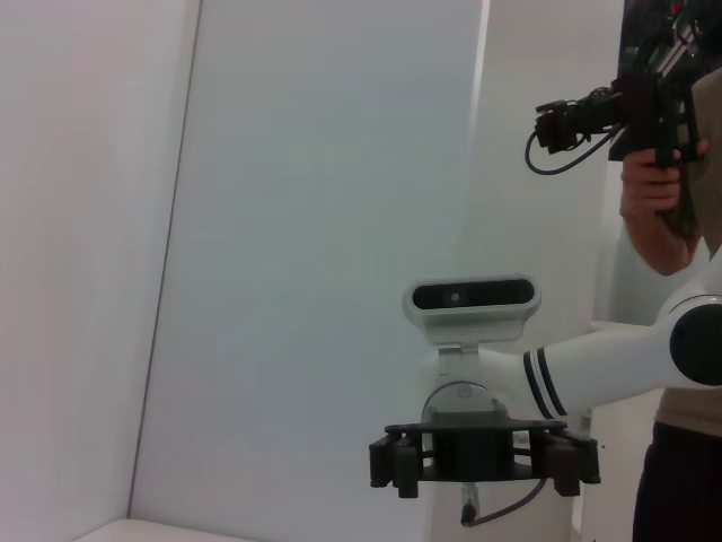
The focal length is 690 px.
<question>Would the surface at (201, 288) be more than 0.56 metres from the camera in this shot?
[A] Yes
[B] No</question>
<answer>A</answer>
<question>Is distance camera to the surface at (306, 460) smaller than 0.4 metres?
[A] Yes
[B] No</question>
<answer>B</answer>
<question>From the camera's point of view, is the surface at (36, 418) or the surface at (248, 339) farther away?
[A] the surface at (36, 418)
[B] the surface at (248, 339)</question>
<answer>B</answer>
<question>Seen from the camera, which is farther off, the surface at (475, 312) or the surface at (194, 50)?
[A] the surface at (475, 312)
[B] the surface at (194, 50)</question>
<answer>B</answer>
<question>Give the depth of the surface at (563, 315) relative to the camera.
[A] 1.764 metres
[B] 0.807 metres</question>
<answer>A</answer>
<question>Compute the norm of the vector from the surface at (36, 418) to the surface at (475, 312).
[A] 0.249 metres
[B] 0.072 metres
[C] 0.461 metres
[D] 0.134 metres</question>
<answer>C</answer>
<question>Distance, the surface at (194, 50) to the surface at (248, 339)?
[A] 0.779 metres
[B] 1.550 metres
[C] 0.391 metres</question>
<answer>C</answer>
